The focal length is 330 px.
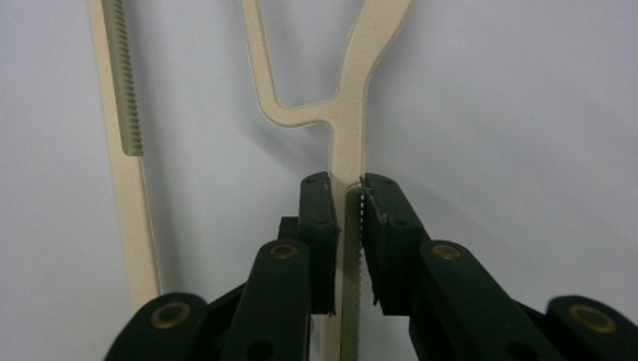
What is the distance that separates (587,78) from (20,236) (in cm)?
23.8

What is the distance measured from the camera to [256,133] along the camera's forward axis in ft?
0.430

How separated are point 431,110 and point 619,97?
7.7 centimetres

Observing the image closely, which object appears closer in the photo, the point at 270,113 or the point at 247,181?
the point at 270,113

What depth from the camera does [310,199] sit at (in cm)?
8.3

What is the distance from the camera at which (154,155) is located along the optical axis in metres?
0.131

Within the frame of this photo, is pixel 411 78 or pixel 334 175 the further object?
pixel 411 78

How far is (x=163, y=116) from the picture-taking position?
131 mm

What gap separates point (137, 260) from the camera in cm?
10.4

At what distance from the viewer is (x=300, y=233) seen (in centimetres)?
7.3

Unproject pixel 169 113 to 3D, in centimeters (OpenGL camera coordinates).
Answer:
(-6.0, 2.7, -13.1)

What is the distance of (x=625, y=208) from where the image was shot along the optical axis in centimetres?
13.2

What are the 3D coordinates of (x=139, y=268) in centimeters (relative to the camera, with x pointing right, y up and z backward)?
(-5.7, -2.8, -10.4)

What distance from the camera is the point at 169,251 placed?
0.132 meters

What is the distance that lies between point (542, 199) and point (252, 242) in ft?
0.391

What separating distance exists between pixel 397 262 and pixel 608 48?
0.446 ft

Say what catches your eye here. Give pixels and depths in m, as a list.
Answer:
- beige strip [346,128]: 0.092 m
